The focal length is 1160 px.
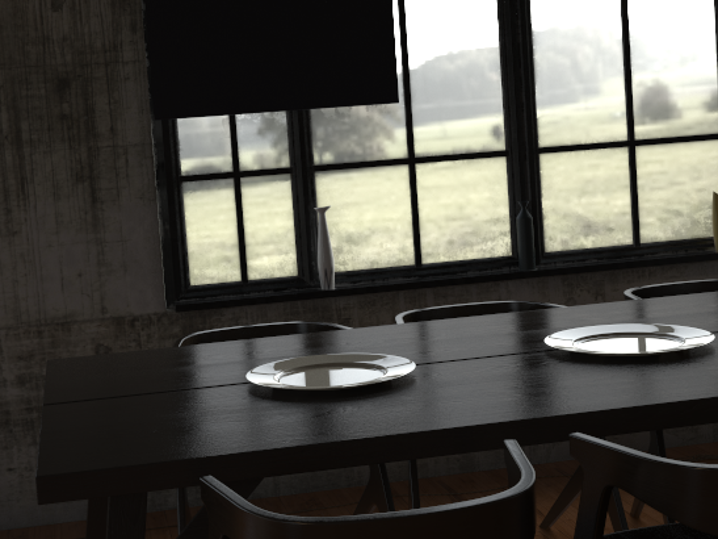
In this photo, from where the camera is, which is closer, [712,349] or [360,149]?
[712,349]

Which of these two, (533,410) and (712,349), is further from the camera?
(712,349)

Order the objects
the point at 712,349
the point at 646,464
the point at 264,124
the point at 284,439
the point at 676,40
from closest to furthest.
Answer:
the point at 646,464 → the point at 284,439 → the point at 712,349 → the point at 264,124 → the point at 676,40

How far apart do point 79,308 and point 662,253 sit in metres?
3.02

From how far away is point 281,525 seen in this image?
7.72 ft

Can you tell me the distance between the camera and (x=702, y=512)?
8.47 ft

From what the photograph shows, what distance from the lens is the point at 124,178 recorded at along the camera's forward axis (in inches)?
215

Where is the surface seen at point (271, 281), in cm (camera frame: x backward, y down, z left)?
(-577, 6, 44)

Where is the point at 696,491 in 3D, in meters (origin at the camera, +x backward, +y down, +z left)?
(-2.58, 0.47, -0.72)

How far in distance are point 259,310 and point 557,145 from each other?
69.8 inches

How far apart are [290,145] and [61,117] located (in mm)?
1132

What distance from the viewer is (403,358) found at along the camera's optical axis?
3753 mm

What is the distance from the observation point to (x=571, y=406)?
122 inches

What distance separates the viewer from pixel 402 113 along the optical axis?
5.87m

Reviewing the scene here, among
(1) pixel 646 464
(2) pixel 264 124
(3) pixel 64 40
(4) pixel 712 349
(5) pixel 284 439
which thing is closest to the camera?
(1) pixel 646 464

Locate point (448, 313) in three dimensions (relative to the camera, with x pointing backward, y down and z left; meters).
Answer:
(-5.03, 0.19, -0.38)

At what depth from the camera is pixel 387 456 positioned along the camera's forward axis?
2.92 meters

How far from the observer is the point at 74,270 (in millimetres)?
5437

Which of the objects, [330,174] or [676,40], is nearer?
[330,174]

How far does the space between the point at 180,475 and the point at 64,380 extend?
3.92 ft

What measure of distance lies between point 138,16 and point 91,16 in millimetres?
222

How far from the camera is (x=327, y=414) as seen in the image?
316 centimetres

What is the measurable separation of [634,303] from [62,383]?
228cm
